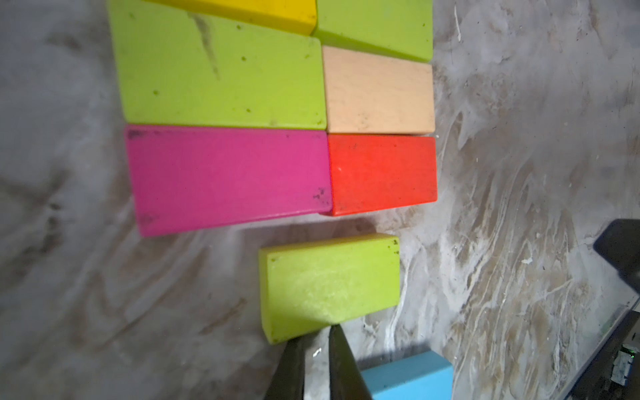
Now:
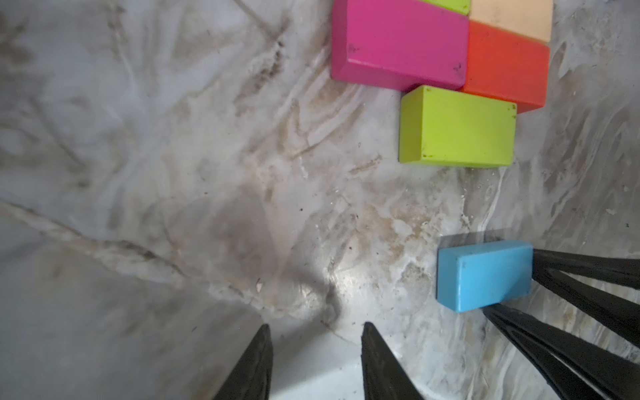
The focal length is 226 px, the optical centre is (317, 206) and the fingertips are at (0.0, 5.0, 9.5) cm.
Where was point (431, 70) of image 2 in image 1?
[281, 207]
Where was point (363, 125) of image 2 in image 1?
[212, 271]
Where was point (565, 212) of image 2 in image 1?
[482, 278]
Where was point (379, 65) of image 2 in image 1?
[199, 224]
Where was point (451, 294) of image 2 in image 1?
out of view
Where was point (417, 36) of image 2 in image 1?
[254, 173]
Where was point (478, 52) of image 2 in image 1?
[345, 168]
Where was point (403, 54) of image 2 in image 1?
[235, 201]
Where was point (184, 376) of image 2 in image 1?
out of view
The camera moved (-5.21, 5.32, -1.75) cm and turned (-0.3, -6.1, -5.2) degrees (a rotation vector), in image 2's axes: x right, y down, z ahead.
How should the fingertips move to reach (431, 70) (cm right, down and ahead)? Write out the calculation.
Match in image 1: (281, 207)
Lens distortion: small
Without the rotation = (281, 207) rotated by (0.3, 6.1, 5.2) degrees = (305, 204)
Disparity in y = 204 - 70 = 134 px
Pixels from centre = 204 - 206 = -2 px
Depth = (focal length * move down - pixels from centre * move ahead) / disparity = (226 * 5.32 - (-2) * (-1.75)) / 134 = (1202.32 - 3.5) / 134 = 1198.82 / 134 = 8.9 cm
Right of the camera ~ 4.5 cm
Down from the camera ~ -5.1 cm
From the fingertips = (right, down, depth) - fingertips = (4.5, -5.1, 8.9) - (0.0, 5.0, 9.5) = (4.5, -10.1, -0.6) cm
Is that point where the fingertips would close? no
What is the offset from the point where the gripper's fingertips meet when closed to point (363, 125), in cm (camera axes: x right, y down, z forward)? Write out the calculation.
Match in image 1: (212, 271)
Lens distortion: small
Without the rotation = (212, 271) rotated by (0.3, 6.1, 5.2) degrees = (235, 259)
Disparity in y = 259 - 125 = 134 px
Pixels from centre = 259 - 206 = 53 px
Depth = (focal length * move down - pixels from centre * move ahead) / disparity = (226 * 5.32 - 53 * (-1.75)) / 134 = (1202.32 - (-92.75)) / 134 = 1295.07 / 134 = 9.7 cm
Right of the camera ~ 2.0 cm
Down from the camera ~ -3.2 cm
From the fingertips = (right, down, depth) - fingertips = (2.0, -3.2, 9.7) - (0.0, 5.0, 9.5) = (2.0, -8.2, 0.2) cm
Is that point where the fingertips would close? no
